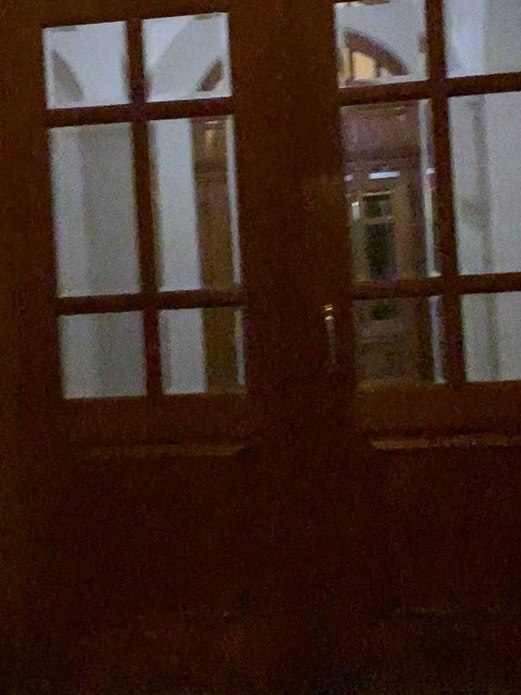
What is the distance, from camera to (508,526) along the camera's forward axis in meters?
4.08

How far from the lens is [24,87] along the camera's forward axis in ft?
13.4

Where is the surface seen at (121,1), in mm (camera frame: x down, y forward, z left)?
(-1253, 4035, 502)

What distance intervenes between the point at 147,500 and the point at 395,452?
0.89 metres

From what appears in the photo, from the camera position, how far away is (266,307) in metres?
4.07

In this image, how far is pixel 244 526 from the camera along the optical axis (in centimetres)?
412

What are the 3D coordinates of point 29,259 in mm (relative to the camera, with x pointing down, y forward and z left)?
(-321, 4098, 838)

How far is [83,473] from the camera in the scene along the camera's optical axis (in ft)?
13.6

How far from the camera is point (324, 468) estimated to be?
410 cm

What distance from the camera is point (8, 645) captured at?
13.6ft

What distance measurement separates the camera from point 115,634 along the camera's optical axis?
4.16m

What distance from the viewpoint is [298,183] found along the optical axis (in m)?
4.04

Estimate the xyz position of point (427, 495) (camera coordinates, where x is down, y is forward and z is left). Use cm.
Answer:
(51, 409, -58)
